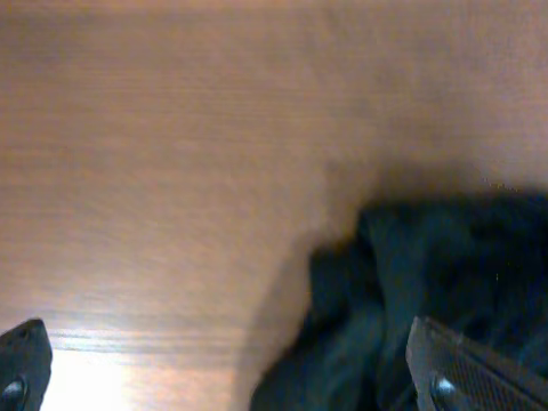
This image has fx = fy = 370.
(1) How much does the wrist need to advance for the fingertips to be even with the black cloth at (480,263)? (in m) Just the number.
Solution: 0.150
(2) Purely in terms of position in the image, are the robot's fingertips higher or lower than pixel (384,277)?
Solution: lower
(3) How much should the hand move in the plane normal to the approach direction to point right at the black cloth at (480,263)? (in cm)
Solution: 18.0 right; 8.2 down
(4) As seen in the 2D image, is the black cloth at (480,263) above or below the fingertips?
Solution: above
